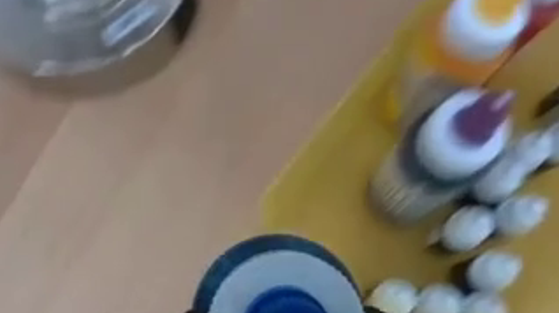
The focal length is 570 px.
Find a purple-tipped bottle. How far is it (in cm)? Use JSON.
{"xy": [454, 145], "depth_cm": 21.1}
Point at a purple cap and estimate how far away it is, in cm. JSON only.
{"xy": [480, 116], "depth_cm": 20.5}
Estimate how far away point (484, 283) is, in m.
0.26
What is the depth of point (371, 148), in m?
0.32
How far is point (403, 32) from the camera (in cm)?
32.9
